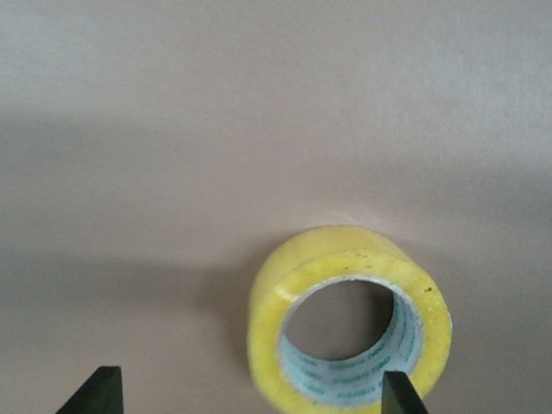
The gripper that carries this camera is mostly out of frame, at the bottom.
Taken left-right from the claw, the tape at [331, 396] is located 0.04 m to the right.
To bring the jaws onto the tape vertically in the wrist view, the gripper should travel 0.04 m down.
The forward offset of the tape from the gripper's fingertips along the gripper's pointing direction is 0.09 m.
